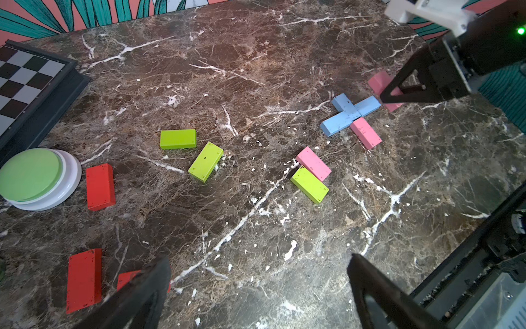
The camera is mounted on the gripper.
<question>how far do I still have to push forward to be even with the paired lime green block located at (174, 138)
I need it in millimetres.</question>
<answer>236 mm</answer>
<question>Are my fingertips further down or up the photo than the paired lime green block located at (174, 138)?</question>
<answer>down</answer>
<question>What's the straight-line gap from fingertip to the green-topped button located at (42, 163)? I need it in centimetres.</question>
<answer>35 cm</answer>
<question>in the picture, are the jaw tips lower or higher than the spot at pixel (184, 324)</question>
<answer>higher</answer>
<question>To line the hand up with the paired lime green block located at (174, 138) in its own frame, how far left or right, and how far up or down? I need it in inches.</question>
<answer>left: 6 in and down: 1 in</answer>
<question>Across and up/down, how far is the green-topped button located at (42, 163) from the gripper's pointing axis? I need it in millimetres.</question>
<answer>left: 303 mm and down: 33 mm</answer>
